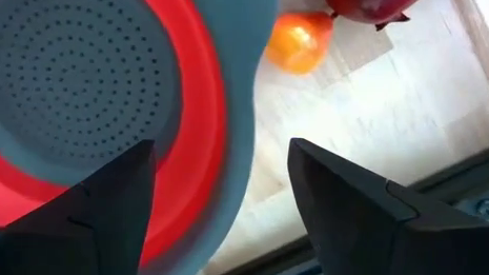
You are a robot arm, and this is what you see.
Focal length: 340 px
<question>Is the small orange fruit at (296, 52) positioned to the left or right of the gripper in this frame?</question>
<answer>right</answer>
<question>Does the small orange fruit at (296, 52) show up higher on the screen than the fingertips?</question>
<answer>yes</answer>
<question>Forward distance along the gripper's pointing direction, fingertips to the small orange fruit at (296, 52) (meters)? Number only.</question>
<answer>0.065</answer>
